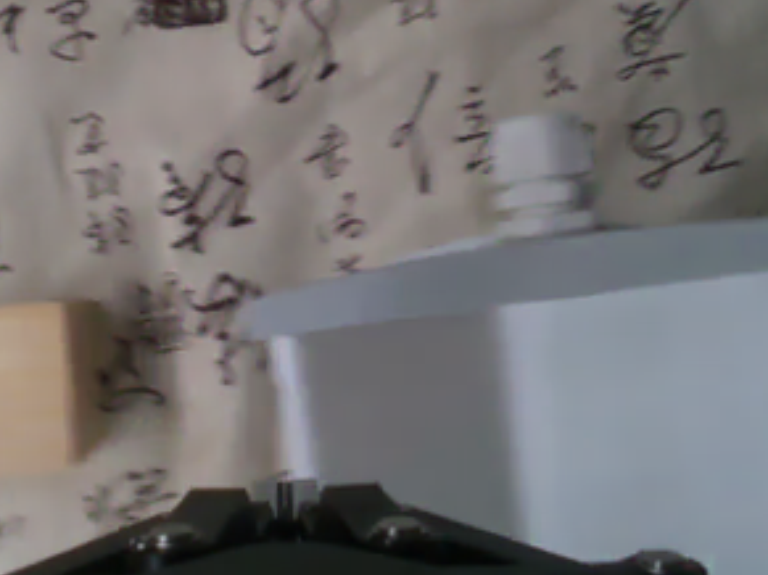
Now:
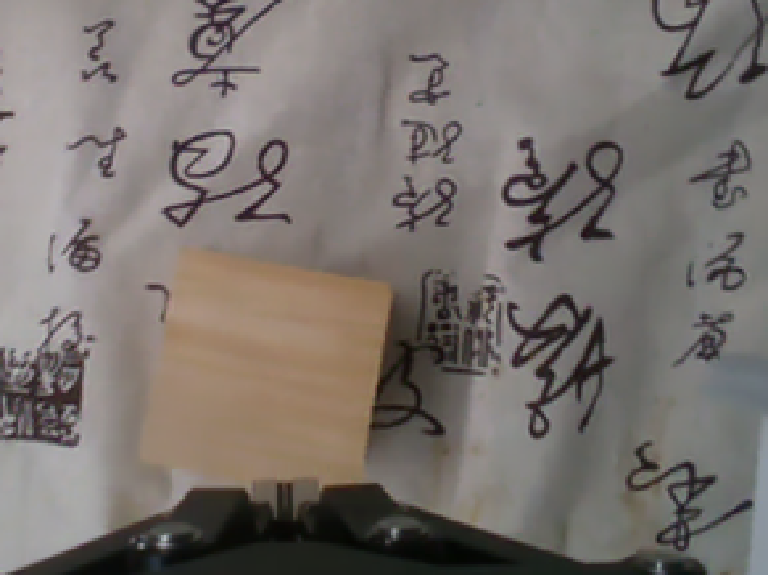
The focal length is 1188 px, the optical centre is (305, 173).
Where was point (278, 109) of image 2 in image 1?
out of view
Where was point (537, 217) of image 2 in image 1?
[190, 220]
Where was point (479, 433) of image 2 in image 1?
[187, 394]
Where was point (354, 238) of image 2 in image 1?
[62, 270]
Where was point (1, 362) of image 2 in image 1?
out of view
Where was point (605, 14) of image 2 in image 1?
[208, 53]
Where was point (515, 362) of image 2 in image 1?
[200, 333]
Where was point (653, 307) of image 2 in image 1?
[295, 265]
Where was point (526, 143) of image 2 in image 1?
[167, 166]
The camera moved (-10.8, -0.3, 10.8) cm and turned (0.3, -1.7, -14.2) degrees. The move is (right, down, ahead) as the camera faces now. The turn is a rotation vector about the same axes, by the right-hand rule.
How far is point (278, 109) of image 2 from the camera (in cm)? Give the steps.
In image 1: out of view, so can't triangulate
Depth by eye: about 38.0 cm
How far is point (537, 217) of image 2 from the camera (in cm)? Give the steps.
In image 1: (190, 220)
Lens distortion: small
With the camera's turn undone = (190, 220) rotated by (-0.3, 1.7, 14.2) degrees = (216, 201)
Parallax in x = 216 - 537 = -321 px
Pixels from centre = 216 - 305 = -89 px
Depth = (focal length * move right - pixels from centre * move ahead) / parallax = (1188 * (-10.8) - (-89) * 10.8) / (-321) = (-12830.4 - (-961.2)) / (-321) = -11869.2 / (-321) = 37.0 cm
